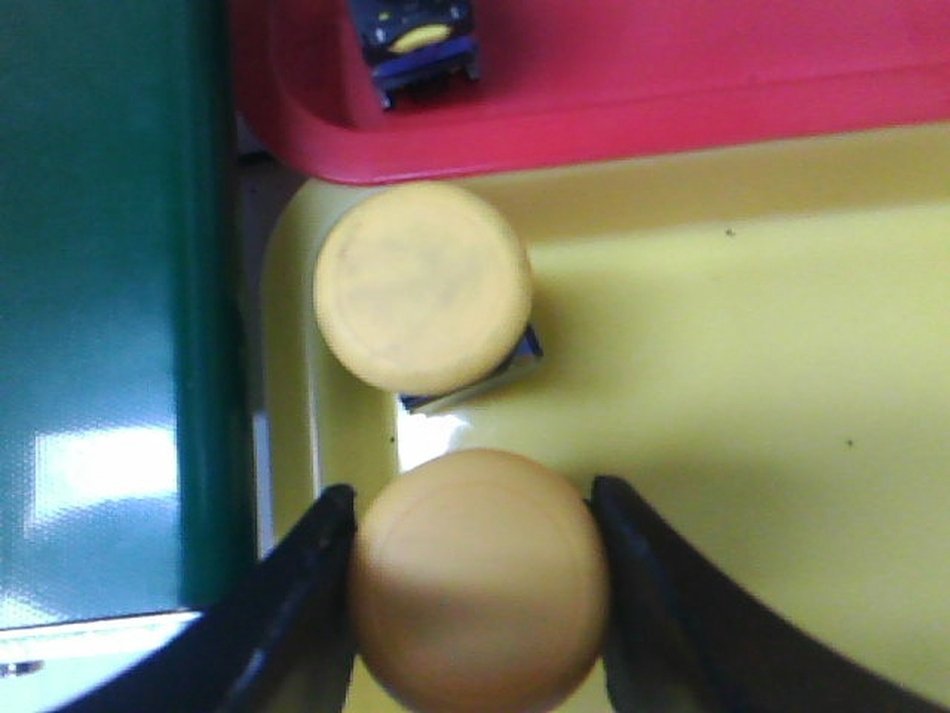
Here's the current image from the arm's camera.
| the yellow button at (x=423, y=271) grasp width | 0.04 m |
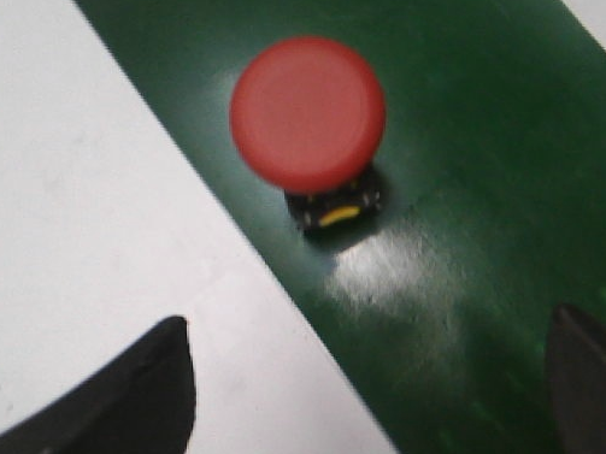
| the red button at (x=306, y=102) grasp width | 0.04 m |
